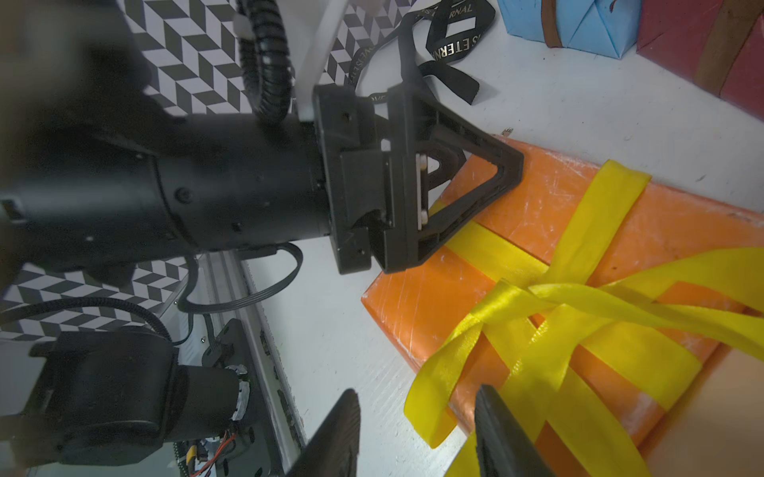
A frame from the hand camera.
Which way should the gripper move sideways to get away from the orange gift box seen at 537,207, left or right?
Left.

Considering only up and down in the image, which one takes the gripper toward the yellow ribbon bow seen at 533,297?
Up.

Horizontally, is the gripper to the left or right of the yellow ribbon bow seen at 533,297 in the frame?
Left.

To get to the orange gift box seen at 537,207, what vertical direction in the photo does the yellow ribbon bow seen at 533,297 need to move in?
Up.

